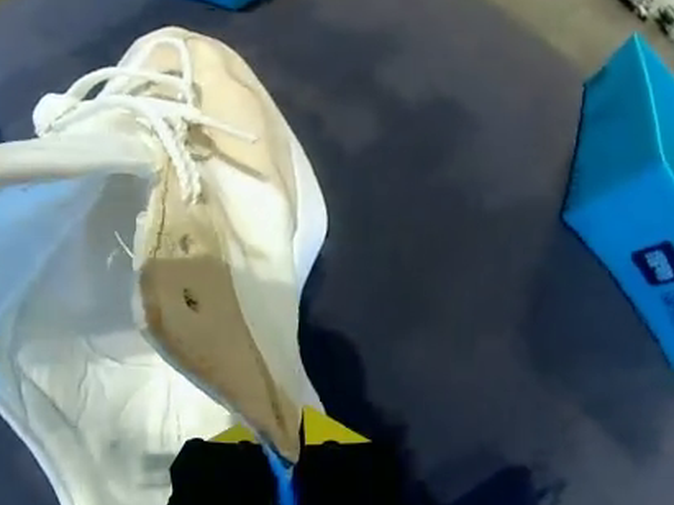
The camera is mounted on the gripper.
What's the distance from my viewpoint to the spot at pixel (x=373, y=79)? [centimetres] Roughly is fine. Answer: Approximately 30 cm.
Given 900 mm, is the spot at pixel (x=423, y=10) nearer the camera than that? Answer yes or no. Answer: Yes.
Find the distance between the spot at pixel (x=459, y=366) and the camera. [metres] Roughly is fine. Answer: Approximately 0.24 m.
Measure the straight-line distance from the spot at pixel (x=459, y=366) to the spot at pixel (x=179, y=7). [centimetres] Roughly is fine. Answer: Approximately 48 cm.
